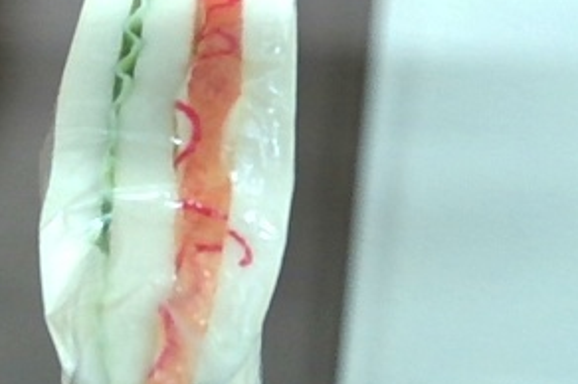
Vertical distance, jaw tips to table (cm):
16
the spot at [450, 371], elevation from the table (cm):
0
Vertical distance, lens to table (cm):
30
